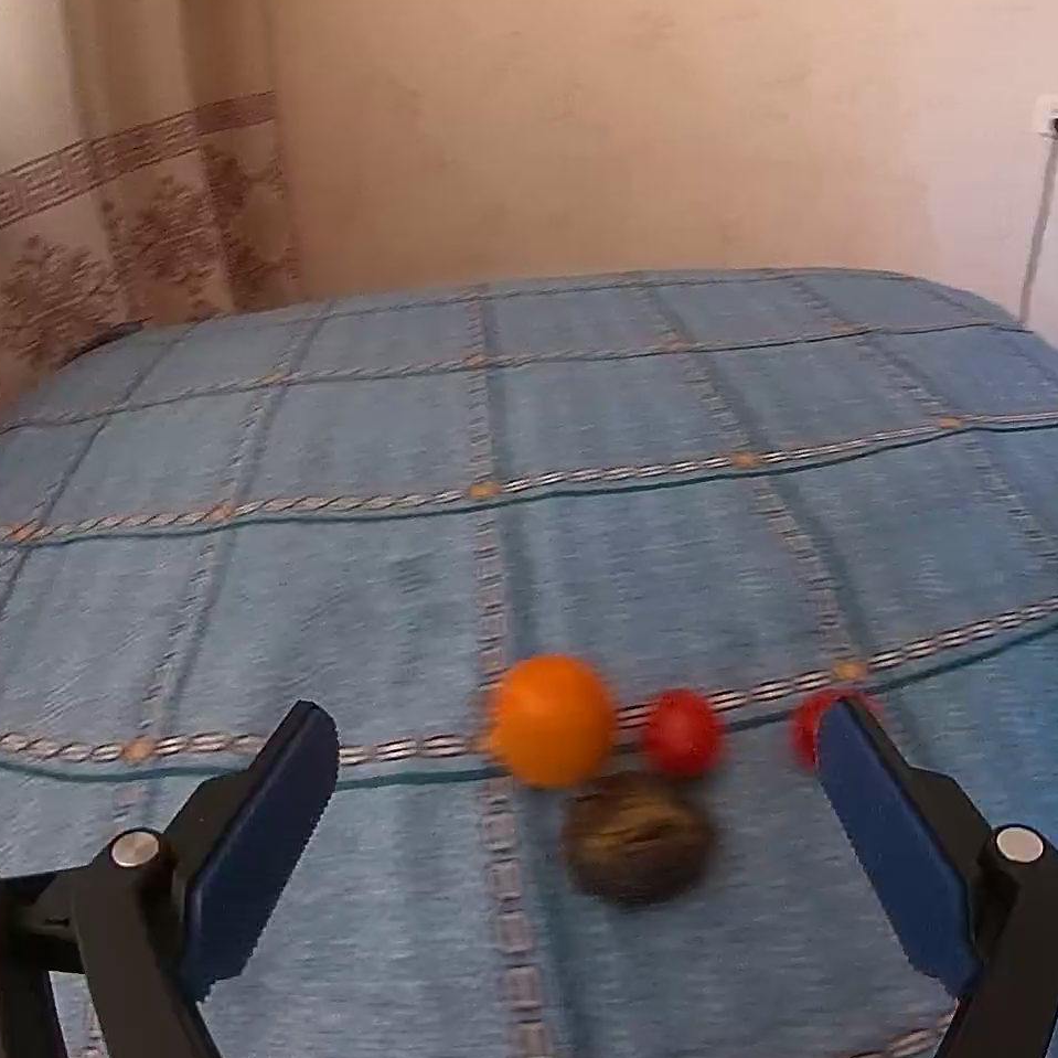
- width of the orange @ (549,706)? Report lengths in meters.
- 0.033 meters.
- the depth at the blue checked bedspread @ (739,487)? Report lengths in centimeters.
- 29.2 centimeters.
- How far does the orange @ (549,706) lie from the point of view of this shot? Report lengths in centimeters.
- 17.1 centimeters.
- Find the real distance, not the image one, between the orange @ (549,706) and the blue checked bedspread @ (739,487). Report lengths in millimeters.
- 157 millimeters.
